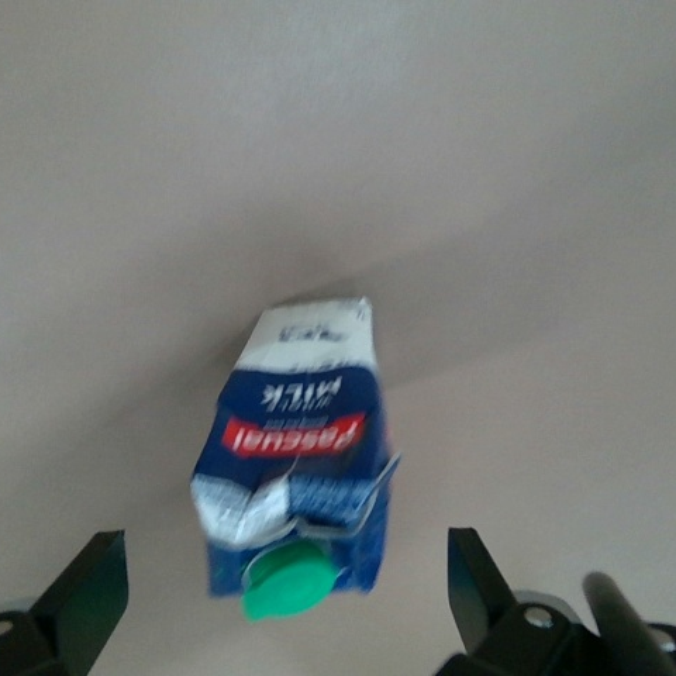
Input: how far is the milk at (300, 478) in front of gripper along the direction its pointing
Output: 24mm
